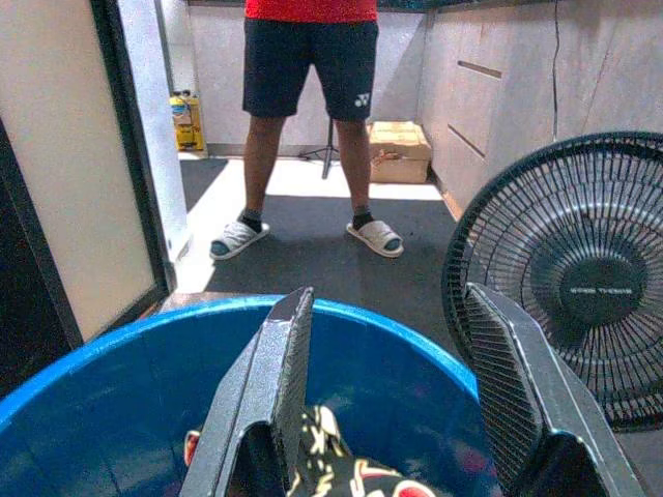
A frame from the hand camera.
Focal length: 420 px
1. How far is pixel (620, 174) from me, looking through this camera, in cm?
45.2 cm.
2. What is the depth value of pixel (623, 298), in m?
0.461 m.
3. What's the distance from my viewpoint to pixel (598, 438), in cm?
6.5 cm.
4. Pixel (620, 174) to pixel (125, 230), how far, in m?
0.976 m.
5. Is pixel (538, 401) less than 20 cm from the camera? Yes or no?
Yes.
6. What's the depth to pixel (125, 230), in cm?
100.8 cm.
